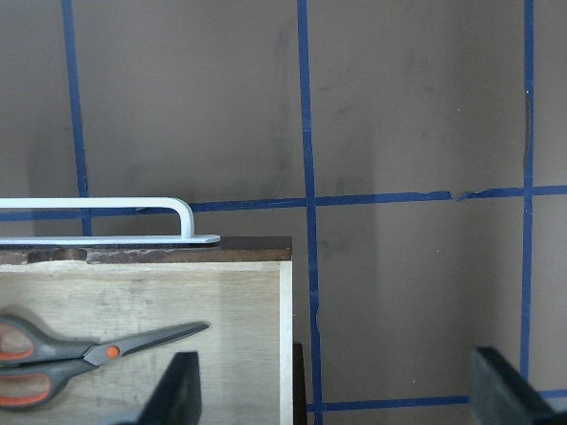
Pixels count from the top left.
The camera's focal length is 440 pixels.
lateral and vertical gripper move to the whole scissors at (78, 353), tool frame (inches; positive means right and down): [-7.7, 3.6]
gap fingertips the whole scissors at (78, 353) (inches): 11.5
